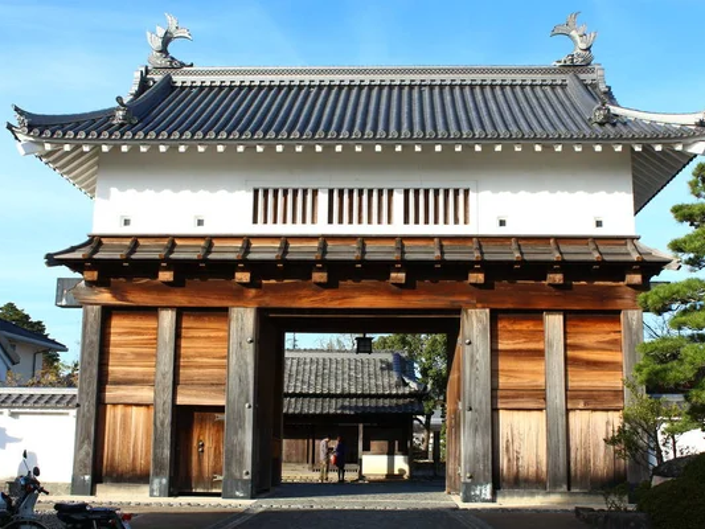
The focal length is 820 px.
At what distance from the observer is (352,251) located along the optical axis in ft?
51.2

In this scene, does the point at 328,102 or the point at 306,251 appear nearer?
the point at 306,251

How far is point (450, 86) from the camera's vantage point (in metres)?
20.2

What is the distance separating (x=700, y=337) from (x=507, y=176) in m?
4.93

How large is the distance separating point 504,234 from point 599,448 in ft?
14.5

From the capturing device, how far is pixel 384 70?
2030 centimetres

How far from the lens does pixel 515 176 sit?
1636 centimetres

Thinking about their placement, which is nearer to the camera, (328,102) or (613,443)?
(613,443)

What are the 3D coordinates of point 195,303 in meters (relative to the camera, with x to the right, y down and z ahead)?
(-3.06, 0.76, 15.95)

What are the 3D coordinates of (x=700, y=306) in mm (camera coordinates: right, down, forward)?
(5654, 677, 13219)

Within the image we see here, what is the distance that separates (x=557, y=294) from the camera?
51.3 feet

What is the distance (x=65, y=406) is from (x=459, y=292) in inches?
316

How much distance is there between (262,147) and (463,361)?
565 cm

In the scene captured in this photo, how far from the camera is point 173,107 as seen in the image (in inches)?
735

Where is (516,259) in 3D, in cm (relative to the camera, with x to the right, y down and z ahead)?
(305, -9, 1516)

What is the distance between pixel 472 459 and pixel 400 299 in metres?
3.30

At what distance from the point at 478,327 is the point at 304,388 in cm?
1601

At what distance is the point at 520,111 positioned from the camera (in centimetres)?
1790

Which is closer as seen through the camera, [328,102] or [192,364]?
[192,364]

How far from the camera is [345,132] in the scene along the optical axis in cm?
1585

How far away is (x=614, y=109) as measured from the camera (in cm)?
1715
